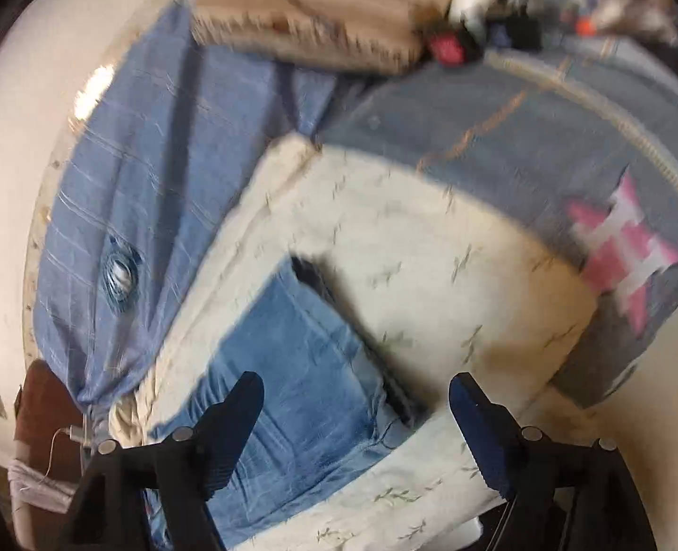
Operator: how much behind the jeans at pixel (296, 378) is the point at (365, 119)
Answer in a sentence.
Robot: The range offset of the point at (365, 119) beyond the jeans at pixel (296, 378) is 4.2 in.
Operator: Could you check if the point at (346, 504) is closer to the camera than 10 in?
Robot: Yes.
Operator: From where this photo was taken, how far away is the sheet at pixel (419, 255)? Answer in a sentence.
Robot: From the viewpoint of this photo, the sheet at pixel (419, 255) is 7.2 in away.
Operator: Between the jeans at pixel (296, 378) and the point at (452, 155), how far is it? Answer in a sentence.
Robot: The straight-line distance between the point at (452, 155) and the jeans at pixel (296, 378) is 8.1 in.
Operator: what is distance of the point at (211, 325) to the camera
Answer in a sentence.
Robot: The point at (211, 325) lies at roughly 14.3 in from the camera.
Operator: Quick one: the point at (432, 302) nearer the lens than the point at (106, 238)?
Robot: Yes.
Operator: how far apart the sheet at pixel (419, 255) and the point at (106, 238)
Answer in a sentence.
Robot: The point at (106, 238) lies at a distance from the sheet at pixel (419, 255) of about 23.1 in.
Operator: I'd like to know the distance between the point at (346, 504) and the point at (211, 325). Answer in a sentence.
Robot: The real-world distance between the point at (346, 504) and the point at (211, 325) is approximately 11.5 in.
